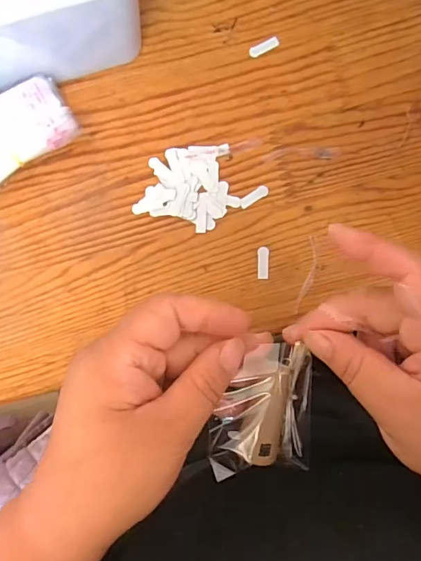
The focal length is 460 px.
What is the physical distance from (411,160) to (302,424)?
0.202 meters

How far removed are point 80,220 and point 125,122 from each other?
78 mm

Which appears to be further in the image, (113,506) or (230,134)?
(230,134)

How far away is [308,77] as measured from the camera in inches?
12.94

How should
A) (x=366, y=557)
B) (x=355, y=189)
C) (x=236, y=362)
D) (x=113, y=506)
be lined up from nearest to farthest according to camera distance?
(x=113, y=506), (x=236, y=362), (x=366, y=557), (x=355, y=189)

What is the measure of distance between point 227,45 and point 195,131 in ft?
0.227

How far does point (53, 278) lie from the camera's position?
0.326 m

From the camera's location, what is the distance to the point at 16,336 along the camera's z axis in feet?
1.060

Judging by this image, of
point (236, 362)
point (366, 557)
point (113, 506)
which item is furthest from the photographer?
point (366, 557)

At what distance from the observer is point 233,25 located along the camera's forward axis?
1.096 ft

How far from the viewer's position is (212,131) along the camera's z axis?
1.073 ft

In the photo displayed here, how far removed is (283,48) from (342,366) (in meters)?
0.238

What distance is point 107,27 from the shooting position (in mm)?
283

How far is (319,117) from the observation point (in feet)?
1.070

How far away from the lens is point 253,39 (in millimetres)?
332

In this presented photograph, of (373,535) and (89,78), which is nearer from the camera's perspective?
(373,535)

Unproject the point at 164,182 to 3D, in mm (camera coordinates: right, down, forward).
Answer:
(-33, -70, 326)

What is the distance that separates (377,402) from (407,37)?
26.8 cm

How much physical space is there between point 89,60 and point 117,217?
0.367 ft

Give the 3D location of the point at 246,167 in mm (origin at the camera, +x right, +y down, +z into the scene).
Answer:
(26, -81, 327)

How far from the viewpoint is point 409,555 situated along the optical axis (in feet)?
0.830

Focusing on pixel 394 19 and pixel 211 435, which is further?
pixel 394 19

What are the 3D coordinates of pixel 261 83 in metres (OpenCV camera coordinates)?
(0.037, -0.143, 0.330)
